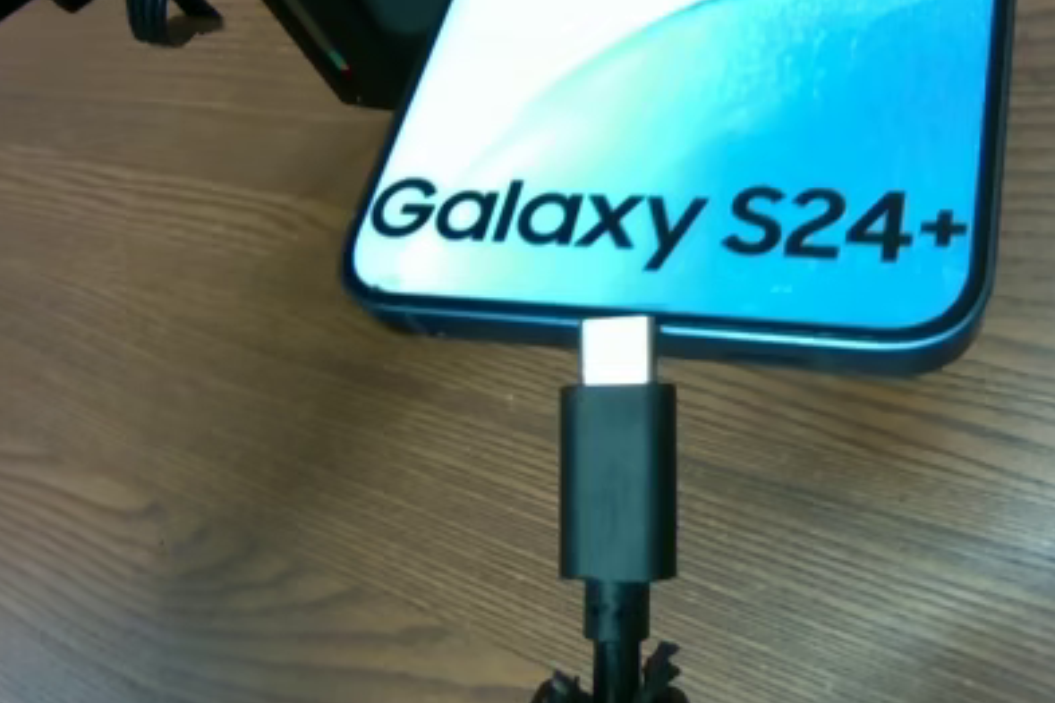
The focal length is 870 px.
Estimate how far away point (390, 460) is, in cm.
37.1
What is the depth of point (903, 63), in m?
0.10
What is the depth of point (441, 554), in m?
0.35
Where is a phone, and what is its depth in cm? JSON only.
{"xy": [699, 143], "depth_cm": 9.8}
